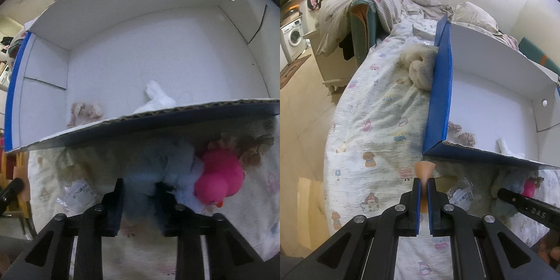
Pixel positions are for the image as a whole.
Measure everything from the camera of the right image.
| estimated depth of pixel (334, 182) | 17 centimeters. |
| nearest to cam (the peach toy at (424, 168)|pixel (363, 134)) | The peach toy at (424, 168). |
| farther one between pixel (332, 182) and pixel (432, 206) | Pixel (332, 182). |
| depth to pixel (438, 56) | 23 centimeters. |
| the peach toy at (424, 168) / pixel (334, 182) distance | 15 centimeters. |
